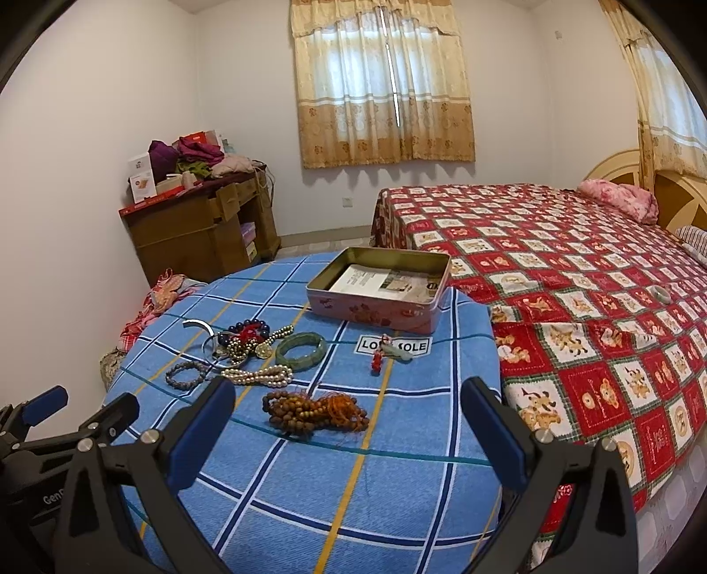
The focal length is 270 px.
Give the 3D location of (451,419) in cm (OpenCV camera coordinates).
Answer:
(10.0, 11.1, 22.4)

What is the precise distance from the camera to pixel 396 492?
17.5cm

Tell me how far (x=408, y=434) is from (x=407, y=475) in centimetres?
4.3

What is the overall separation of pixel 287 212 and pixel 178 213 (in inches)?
50.09

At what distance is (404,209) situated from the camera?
0.96m

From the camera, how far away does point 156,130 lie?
3.995 feet

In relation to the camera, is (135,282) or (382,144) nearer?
(135,282)

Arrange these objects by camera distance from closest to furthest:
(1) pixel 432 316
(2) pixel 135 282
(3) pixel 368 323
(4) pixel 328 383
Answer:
(4) pixel 328 383 < (1) pixel 432 316 < (3) pixel 368 323 < (2) pixel 135 282

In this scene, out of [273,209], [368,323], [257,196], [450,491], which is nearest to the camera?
[450,491]

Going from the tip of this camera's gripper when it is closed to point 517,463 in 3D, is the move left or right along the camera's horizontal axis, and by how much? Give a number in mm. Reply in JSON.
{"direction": "right", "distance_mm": 50}

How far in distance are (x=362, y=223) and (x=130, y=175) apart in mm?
1897

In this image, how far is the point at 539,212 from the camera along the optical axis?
2.811 feet

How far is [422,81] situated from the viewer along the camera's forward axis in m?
1.61

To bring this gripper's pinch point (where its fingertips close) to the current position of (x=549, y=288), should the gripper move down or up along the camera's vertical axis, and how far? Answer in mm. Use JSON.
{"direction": "up", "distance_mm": 59}

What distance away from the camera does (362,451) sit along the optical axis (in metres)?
0.21

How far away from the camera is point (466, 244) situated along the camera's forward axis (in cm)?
59.7

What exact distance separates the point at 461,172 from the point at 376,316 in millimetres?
2293

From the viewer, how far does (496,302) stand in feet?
1.29

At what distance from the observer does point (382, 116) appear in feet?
5.92

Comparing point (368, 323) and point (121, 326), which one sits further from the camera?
point (121, 326)

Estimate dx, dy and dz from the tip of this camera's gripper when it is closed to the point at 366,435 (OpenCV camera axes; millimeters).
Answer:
(18, 88, 100)

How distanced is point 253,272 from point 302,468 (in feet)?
1.51

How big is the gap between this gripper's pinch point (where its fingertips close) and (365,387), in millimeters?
170

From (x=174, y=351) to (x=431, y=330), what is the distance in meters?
0.39

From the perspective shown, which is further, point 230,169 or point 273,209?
point 273,209

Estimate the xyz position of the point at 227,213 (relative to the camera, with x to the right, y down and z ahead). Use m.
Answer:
(-0.597, -0.447, 1.233)

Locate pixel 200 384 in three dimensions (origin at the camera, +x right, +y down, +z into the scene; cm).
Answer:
(-19.4, 11.1, 31.4)
